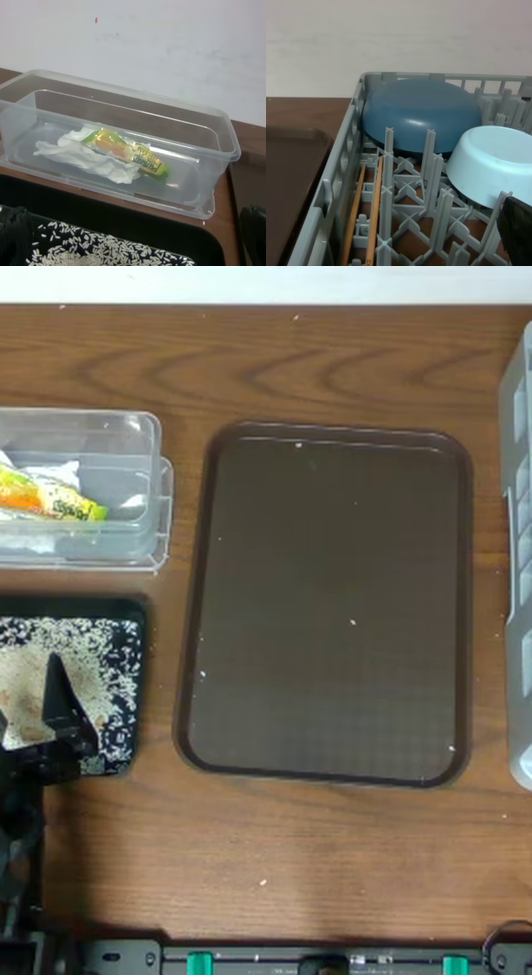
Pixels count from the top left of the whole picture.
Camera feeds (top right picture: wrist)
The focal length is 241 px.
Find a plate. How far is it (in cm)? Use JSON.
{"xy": [420, 111], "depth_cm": 33.0}
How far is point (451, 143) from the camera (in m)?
0.32
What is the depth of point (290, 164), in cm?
38.2
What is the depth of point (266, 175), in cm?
35.6
